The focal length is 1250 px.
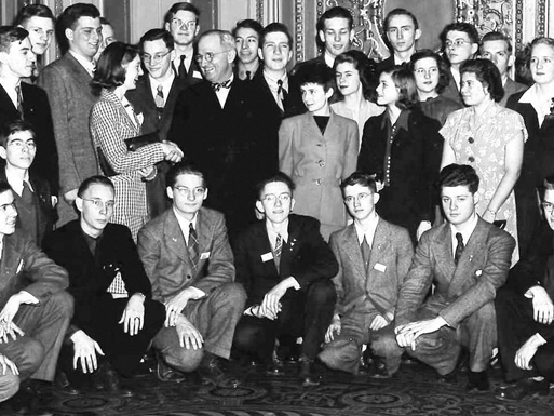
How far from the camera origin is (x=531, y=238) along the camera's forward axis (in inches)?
200

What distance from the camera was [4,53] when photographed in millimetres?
4982

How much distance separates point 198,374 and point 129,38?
349 centimetres

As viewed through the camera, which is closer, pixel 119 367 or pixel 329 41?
pixel 119 367

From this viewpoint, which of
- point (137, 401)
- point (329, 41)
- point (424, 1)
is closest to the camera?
point (137, 401)

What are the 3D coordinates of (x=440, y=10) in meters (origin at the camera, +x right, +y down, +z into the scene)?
(1.01, -1.22, 7.75)

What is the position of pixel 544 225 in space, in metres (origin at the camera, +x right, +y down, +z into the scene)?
(1.05, 0.07, 4.94)

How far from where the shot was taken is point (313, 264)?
202 inches

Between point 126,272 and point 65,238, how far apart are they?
0.28m

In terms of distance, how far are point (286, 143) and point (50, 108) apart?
102 centimetres

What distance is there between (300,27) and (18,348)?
3787 mm

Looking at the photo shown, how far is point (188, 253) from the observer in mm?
5178

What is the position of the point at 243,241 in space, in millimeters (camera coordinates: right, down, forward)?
(-140, 140, 5237)

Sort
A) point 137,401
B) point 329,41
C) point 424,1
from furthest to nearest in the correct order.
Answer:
point 424,1
point 329,41
point 137,401

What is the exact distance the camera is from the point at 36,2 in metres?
7.87

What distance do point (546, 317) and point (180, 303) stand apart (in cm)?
143

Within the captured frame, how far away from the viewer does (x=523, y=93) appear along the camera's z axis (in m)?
5.47

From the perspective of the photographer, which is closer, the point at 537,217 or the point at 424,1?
the point at 537,217

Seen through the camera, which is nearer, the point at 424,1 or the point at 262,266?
the point at 262,266

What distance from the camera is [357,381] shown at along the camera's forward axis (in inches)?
195

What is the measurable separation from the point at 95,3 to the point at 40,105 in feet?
9.49

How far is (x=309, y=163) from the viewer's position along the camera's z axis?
543 centimetres

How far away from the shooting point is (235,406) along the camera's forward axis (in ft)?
15.1
